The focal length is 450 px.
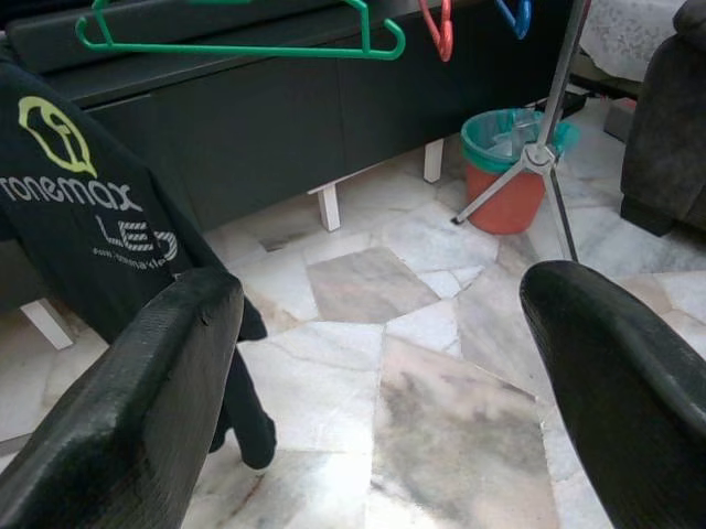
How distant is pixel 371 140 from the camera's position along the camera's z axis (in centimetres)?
104.1

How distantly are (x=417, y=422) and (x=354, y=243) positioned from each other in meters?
0.520

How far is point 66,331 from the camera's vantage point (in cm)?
99.1

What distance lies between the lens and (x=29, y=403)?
0.900 meters

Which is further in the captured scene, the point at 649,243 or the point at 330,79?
the point at 649,243

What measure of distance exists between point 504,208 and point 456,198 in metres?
0.219

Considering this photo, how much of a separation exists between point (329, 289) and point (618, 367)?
3.358 ft

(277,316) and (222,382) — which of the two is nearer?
(222,382)

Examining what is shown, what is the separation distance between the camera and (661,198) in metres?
1.080

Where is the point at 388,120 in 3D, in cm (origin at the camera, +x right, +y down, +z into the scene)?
(7.0, -32.4, 103.3)

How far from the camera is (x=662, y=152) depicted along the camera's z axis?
1.028 metres

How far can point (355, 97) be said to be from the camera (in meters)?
0.949

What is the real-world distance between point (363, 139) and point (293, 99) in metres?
0.205

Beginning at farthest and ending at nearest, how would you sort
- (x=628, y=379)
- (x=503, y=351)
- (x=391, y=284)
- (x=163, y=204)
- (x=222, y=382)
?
1. (x=391, y=284)
2. (x=503, y=351)
3. (x=163, y=204)
4. (x=222, y=382)
5. (x=628, y=379)

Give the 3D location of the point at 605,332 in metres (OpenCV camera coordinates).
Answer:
(0.039, 0.011, 0.072)

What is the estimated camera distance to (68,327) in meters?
1.008

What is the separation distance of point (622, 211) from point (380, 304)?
2.323 ft

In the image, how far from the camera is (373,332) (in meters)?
0.984

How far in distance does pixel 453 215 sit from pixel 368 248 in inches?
10.51

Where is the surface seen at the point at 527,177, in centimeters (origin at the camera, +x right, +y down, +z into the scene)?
(38.7, -19.4, 103.3)

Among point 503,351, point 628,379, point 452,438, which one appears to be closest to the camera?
point 628,379

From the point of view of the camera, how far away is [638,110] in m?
1.043

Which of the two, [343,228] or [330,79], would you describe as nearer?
[330,79]
